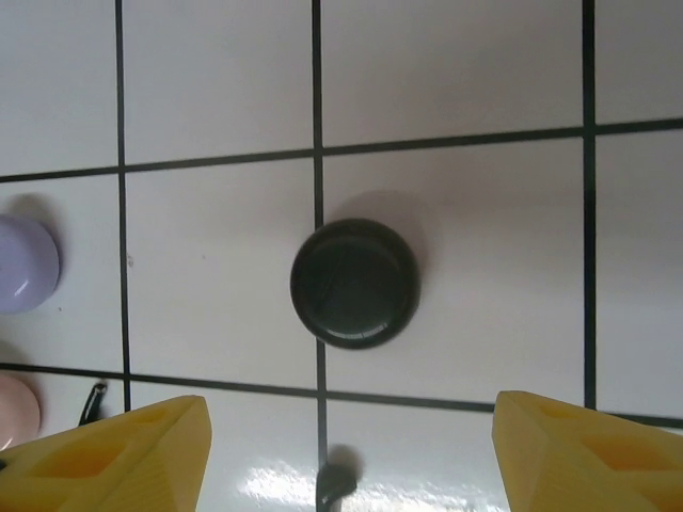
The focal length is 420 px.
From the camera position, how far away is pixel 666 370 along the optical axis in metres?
0.141

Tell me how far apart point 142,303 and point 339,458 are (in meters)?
0.115

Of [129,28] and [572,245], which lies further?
[129,28]

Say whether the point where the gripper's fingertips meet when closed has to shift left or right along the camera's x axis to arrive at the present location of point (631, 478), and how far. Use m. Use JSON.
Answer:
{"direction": "right", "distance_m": 0.038}

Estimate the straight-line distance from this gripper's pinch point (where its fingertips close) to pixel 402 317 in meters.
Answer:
0.061

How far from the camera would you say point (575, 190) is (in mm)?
147

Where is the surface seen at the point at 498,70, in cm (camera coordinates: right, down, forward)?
(5.8, -6.9, 15.3)

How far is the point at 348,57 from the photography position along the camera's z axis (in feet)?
0.554

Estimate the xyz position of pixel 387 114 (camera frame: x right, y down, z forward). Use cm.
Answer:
(1.8, -5.7, 16.5)

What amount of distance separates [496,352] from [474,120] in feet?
0.285

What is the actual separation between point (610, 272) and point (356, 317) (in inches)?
3.52

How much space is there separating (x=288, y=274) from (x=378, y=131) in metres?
0.069

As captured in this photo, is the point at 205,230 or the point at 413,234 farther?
the point at 205,230

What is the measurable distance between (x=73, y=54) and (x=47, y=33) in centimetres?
2.1

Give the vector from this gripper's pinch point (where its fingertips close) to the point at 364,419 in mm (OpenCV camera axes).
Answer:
(7, 30, 77)

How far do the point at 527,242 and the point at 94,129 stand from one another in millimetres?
204

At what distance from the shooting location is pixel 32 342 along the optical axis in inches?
8.63

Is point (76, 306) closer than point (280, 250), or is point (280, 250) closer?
point (280, 250)

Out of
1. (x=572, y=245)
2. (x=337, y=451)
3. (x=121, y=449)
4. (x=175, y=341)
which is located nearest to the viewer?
(x=121, y=449)

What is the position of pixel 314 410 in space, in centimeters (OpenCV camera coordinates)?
(-1.1, 6.3, 17.6)

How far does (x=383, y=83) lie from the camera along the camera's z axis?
165mm

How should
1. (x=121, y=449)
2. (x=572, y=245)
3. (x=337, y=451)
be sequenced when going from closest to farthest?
(x=121, y=449) → (x=572, y=245) → (x=337, y=451)

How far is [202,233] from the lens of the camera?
0.189m

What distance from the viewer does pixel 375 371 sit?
0.553 ft

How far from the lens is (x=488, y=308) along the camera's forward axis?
15.6 cm

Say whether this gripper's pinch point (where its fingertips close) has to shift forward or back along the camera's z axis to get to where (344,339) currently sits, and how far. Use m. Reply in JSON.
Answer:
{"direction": "forward", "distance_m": 0.061}

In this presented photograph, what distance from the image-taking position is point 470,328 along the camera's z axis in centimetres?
15.8
